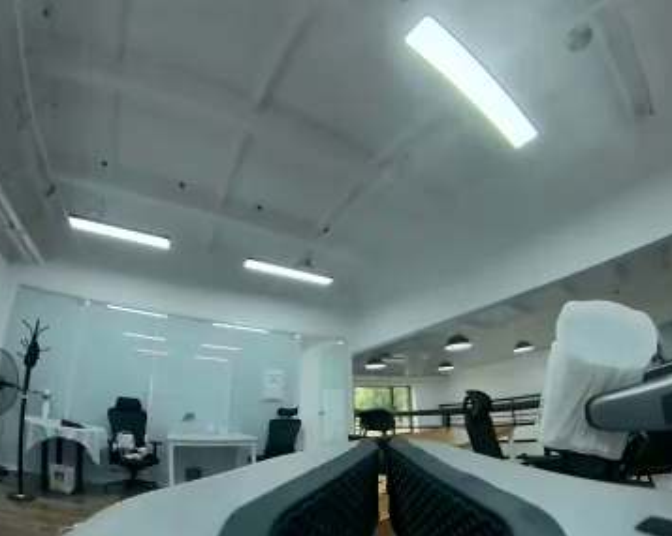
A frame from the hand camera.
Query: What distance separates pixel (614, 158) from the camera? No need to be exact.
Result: I'd estimate 203 cm.
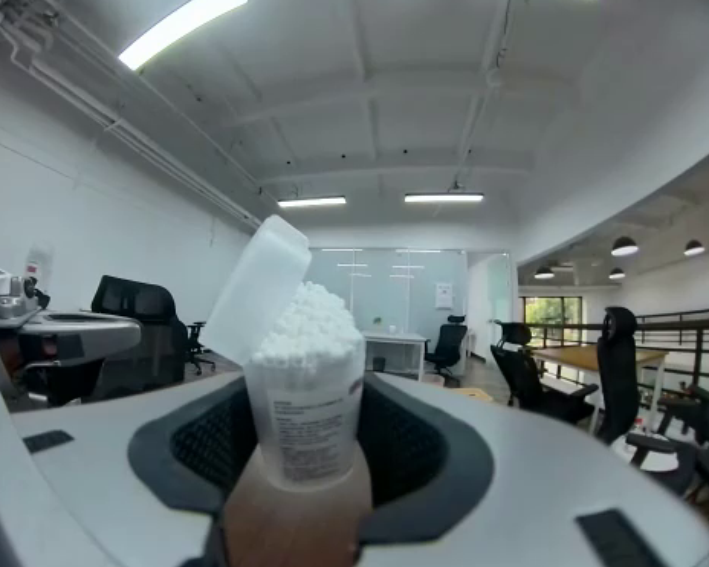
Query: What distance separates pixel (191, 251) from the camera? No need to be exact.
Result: I'd estimate 313 cm.
